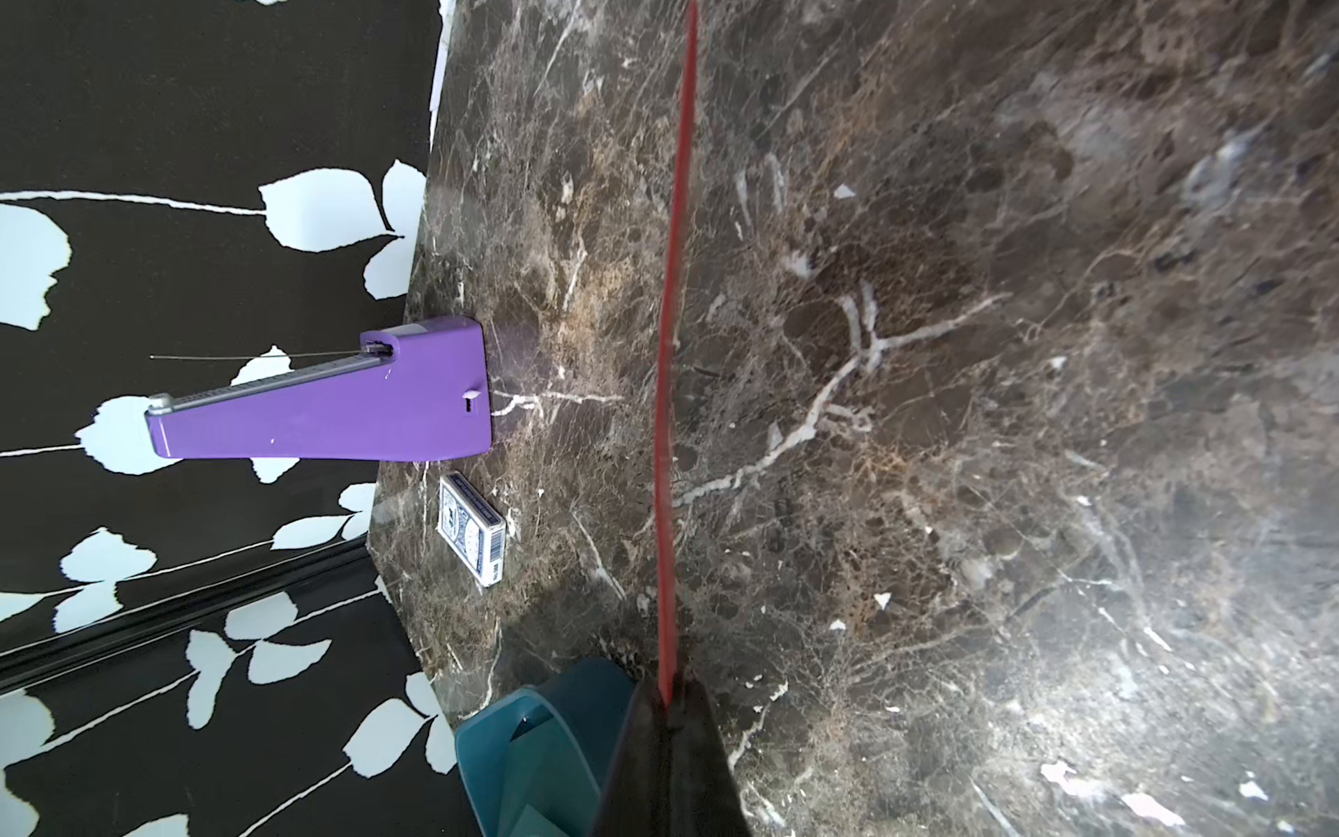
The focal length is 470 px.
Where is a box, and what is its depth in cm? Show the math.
Pixel: (471, 527)
Endpoints: (439, 486), (502, 566)
Span in the image = √((502 − 439)² + (566 − 486)²) = 102 px
Real span ≈ 9.9 cm
Depth = focal length × real span / span in the image = 470 × 9.9 / 102 = 45.6 cm
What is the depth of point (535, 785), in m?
0.38
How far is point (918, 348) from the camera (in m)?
0.18
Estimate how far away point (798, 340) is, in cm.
21.6
